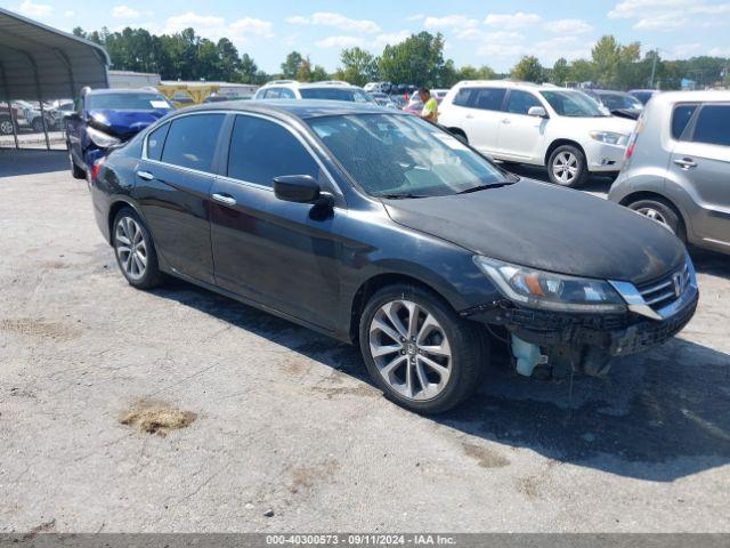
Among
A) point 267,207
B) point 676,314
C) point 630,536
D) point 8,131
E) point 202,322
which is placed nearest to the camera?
point 630,536

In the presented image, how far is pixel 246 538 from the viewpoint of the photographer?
8.59ft

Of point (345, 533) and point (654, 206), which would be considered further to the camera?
point (654, 206)

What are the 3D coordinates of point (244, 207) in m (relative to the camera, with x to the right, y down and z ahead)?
(-0.81, -0.45, 4.23)

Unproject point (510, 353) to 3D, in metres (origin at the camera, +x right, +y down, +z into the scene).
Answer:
(0.79, 0.43, 3.40)

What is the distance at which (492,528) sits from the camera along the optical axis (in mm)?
2668

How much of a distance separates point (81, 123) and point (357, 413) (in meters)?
10.2

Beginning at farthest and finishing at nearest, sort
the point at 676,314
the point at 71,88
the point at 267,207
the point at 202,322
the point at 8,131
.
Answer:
the point at 8,131 > the point at 71,88 > the point at 202,322 > the point at 267,207 > the point at 676,314

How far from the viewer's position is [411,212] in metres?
3.54

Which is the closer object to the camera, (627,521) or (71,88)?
(627,521)

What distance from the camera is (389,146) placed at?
166 inches

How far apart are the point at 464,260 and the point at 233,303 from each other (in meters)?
2.72

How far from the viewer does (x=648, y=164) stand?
630cm

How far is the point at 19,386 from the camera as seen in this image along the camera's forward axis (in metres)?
3.92

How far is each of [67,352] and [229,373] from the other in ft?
4.15

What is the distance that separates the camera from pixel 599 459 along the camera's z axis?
3.14 meters

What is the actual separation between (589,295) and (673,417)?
1045 mm

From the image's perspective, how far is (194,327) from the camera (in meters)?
4.85

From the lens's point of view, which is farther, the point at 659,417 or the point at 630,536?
the point at 659,417

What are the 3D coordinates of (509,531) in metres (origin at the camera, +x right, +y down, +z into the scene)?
(0.61, 1.08, 2.64)

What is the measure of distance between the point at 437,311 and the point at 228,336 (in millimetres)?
1971

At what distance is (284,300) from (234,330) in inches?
32.7

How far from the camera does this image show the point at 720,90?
618cm
